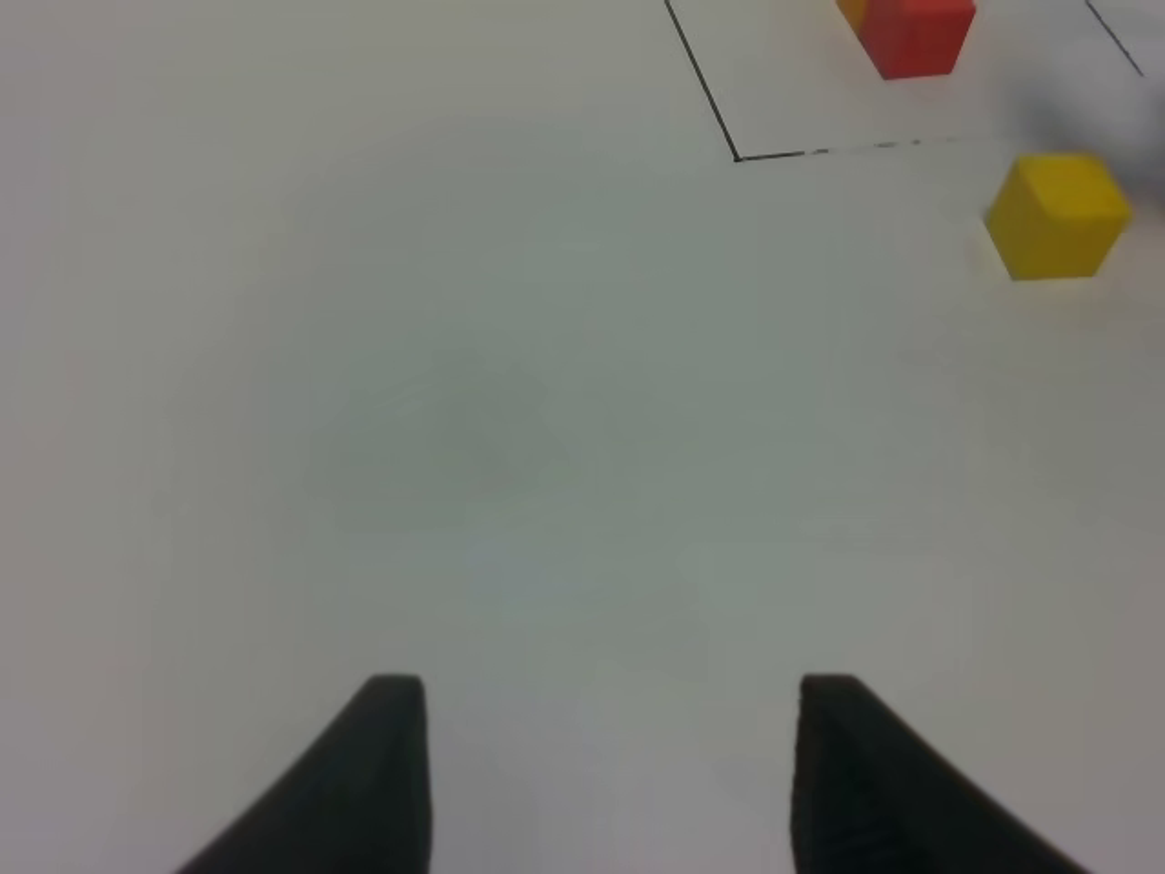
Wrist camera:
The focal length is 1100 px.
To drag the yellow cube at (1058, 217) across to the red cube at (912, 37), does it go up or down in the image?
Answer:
up
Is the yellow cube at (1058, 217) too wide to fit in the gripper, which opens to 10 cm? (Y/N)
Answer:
N
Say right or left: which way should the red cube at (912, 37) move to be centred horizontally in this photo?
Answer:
left
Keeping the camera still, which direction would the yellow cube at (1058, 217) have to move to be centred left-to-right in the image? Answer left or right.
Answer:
left
